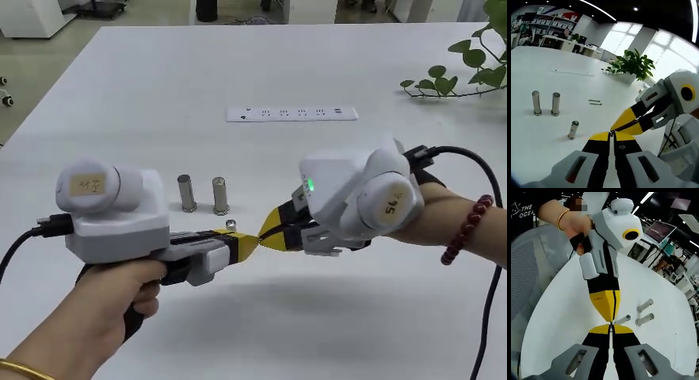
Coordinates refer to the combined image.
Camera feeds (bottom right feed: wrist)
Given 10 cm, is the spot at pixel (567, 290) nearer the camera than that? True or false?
False
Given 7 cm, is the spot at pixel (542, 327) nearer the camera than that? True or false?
False
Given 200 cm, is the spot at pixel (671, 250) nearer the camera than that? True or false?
True
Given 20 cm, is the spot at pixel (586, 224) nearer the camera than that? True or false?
True
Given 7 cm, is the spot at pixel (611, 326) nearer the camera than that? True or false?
False
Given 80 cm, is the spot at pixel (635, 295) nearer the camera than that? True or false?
True
